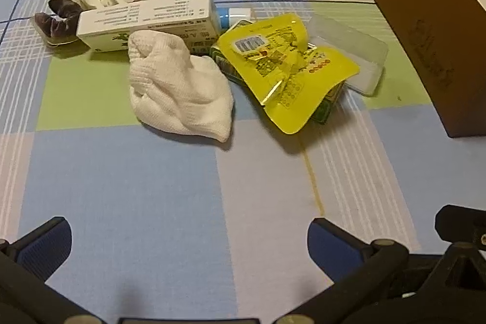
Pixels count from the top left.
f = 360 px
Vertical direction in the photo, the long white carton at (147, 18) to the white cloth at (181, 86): down.
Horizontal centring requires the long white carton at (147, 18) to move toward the right.
